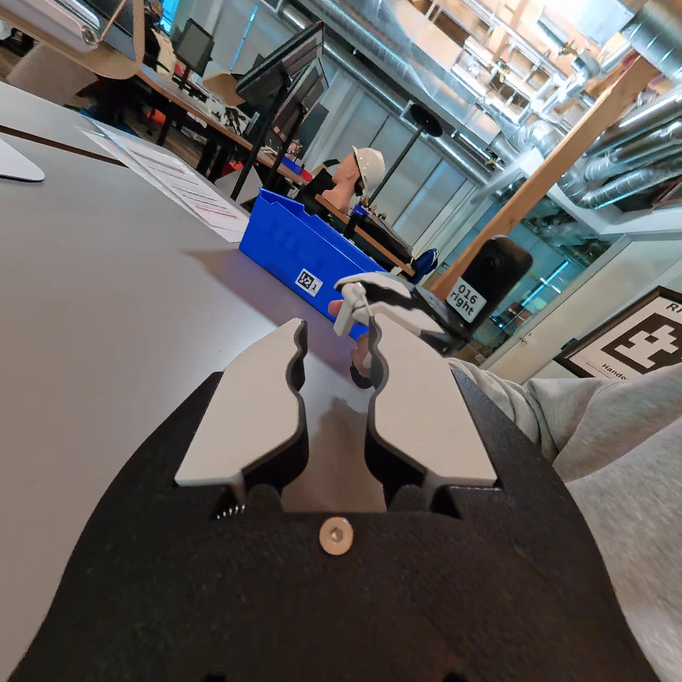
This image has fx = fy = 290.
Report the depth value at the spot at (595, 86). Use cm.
275 cm

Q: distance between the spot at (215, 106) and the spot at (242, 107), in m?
2.26 m

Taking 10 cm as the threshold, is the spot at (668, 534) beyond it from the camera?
yes

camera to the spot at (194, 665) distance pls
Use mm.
37 mm

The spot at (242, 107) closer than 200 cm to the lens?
no

